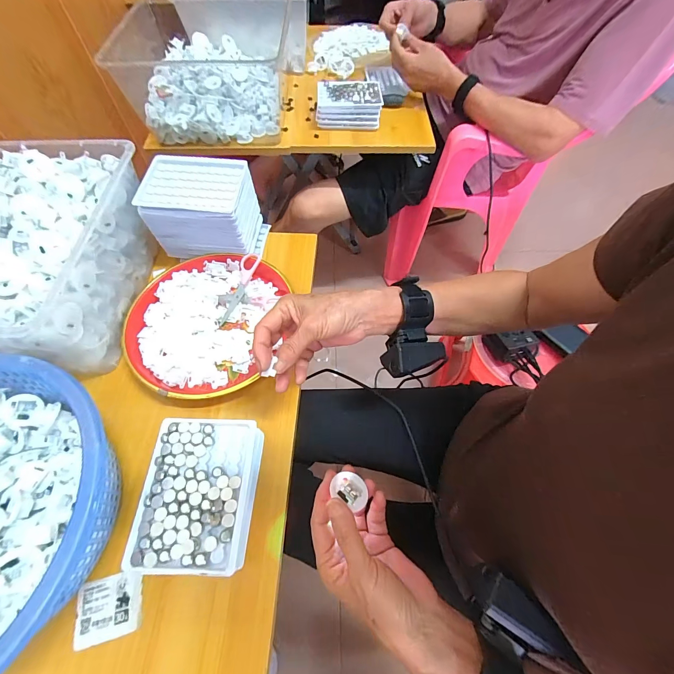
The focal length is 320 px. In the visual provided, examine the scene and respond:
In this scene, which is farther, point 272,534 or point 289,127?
point 289,127

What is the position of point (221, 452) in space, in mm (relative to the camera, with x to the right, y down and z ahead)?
(-116, 116, 324)

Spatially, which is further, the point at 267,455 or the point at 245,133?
the point at 245,133

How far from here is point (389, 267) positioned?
1098 millimetres

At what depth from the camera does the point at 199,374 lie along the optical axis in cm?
40.8

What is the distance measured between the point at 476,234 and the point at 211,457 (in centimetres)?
122.3

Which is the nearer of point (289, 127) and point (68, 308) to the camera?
point (68, 308)

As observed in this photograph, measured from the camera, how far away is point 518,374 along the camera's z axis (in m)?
0.653

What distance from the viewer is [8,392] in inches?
13.29

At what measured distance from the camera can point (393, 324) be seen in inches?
13.23

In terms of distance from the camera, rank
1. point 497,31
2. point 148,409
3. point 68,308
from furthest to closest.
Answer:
point 497,31
point 148,409
point 68,308

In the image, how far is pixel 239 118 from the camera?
65.0 cm

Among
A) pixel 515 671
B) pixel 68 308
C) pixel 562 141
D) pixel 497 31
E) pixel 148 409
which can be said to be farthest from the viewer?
pixel 497 31

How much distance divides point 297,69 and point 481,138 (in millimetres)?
463

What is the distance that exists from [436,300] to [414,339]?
1.87 inches

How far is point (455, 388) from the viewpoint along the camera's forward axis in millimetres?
497

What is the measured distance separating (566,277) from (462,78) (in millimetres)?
595

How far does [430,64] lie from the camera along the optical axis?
661 mm

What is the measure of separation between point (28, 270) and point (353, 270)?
0.908 meters

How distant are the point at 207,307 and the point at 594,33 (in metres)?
0.809

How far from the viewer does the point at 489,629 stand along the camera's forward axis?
236 mm

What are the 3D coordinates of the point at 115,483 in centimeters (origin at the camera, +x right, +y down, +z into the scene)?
(-21.8, 14.4, 31.9)

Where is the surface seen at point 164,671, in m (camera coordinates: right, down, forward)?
(-0.147, 0.284, 0.276)
